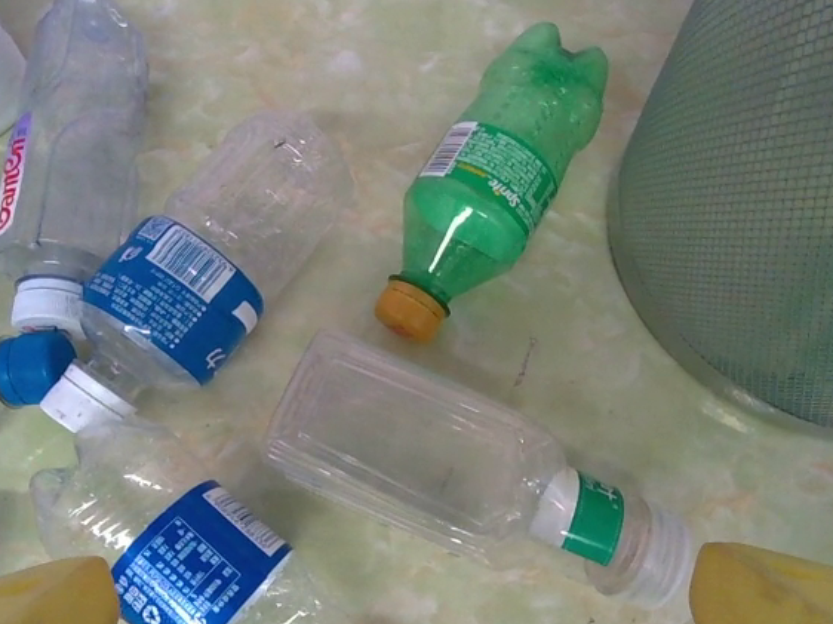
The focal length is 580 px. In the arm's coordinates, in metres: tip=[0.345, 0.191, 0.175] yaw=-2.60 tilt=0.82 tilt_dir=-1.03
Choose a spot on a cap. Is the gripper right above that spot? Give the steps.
Cap: pixel (28, 360)
Going straight down, the gripper lands at: (403, 585)
Error right in the picture ≈ -0.149 m
Error up in the picture ≈ 0.086 m
Picture right, in the arm's axes = (cos(yaw), sin(yaw)) = (cos(-2.60), sin(-2.60)) = (-0.857, -0.516)
Picture up, in the arm's axes = (-sin(yaw), cos(yaw)) = (0.516, -0.857)
Move = error right · picture right + error up · picture up = -0.149 · (-0.857, -0.516) + 0.086 · (0.516, -0.857) = (0.172, 0.003) m
Target = tip + move = (0.345, 0.191) + (0.172, 0.003) = (0.517, 0.194) m
Distance to move = √(0.172² + 0.003²) = 0.172 m
Lined up (within 0.02 m)? 0.172 ≥ 0.02, so no
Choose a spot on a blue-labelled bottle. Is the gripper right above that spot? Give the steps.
Blue-labelled bottle: pixel (187, 286)
Going straight down, the gripper lands at: (403, 585)
Error right in the picture ≈ -0.080 m
Error up in the picture ≈ 0.108 m
Picture right, in the arm's axes = (cos(yaw), sin(yaw)) = (cos(-2.60), sin(-2.60)) = (-0.857, -0.516)
Picture up, in the arm's axes = (-sin(yaw), cos(yaw)) = (0.516, -0.857)
Move = error right · picture right + error up · picture up = -0.080 · (-0.857, -0.516) + 0.108 · (0.516, -0.857) = (0.124, -0.051) m
Target = tip + move = (0.345, 0.191) + (0.124, -0.051) = (0.469, 0.140) m
Distance to move = √(0.124² + (-0.051)²) = 0.134 m
Lined up (within 0.02 m)? 0.134 ≥ 0.02, so no
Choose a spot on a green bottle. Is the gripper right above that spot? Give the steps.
Green bottle: pixel (480, 196)
Going straight down, the gripper lands at: (403, 585)
Error right in the picture ≈ 0.037 m
Error up in the picture ≈ 0.153 m
Picture right, in the arm's axes = (cos(yaw), sin(yaw)) = (cos(-2.60), sin(-2.60)) = (-0.857, -0.516)
Picture up, in the arm's axes = (-sin(yaw), cos(yaw)) = (0.516, -0.857)
Move = error right · picture right + error up · picture up = 0.037 · (-0.857, -0.516) + 0.153 · (0.516, -0.857) = (0.047, -0.150) m
Target = tip + move = (0.345, 0.191) + (0.047, -0.150) = (0.392, 0.041) m
Distance to move = √(0.047² + (-0.150)²) = 0.157 m
Lined up (within 0.02 m)? 0.157 ≥ 0.02, so no
